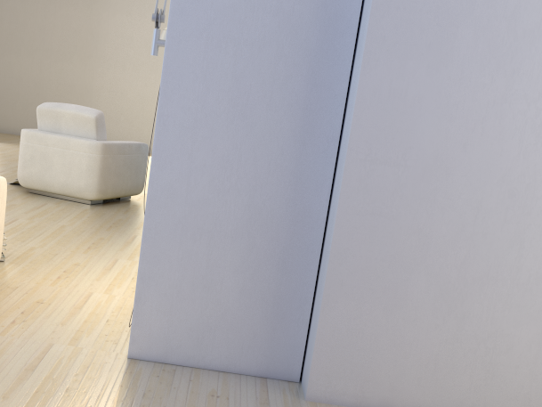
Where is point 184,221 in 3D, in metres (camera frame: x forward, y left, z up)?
(3.13, 0.34, -0.07)

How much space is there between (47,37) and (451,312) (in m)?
11.5

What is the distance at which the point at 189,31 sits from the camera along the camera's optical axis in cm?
304

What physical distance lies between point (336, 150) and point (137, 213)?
408 cm

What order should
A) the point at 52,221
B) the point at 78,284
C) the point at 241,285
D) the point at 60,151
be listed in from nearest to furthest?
1. the point at 241,285
2. the point at 78,284
3. the point at 52,221
4. the point at 60,151

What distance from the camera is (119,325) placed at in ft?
11.9

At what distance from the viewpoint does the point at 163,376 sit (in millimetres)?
3055

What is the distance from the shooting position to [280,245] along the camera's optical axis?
316 cm

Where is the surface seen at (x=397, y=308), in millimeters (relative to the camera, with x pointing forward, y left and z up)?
(3009, -474, -397)

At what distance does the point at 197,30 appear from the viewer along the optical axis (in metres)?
3.04

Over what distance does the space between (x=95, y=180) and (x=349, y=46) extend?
424cm

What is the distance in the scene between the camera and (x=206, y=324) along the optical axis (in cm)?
319

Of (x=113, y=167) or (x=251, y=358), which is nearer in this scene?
(x=251, y=358)

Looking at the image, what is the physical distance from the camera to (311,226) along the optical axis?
315 cm

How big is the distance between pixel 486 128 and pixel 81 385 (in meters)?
1.74

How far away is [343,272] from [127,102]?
10.9 meters

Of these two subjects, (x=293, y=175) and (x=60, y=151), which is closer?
(x=293, y=175)

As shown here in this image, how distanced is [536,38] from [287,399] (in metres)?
1.59

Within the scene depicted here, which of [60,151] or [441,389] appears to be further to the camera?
[60,151]

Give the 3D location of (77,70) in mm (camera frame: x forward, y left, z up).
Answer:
(13212, 3253, 2235)

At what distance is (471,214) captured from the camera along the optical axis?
2.97 meters

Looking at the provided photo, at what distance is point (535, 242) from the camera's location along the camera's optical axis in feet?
9.82

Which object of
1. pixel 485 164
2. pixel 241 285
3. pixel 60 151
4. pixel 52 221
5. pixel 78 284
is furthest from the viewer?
pixel 60 151
